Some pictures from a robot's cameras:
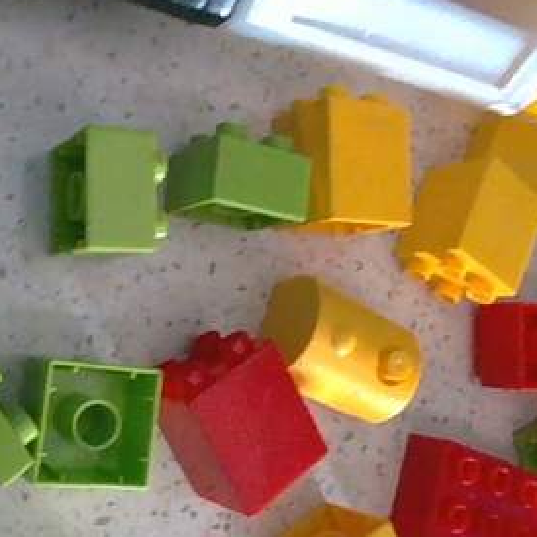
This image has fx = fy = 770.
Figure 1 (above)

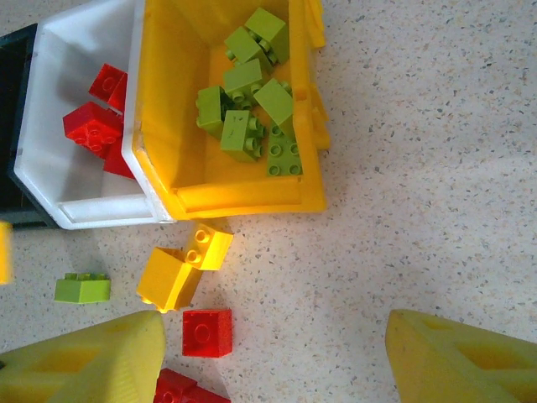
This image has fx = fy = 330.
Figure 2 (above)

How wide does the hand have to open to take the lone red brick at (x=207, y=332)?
3.7 centimetres
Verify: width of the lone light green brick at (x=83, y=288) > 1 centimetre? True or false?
true
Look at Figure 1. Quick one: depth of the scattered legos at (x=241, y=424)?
20.7 centimetres
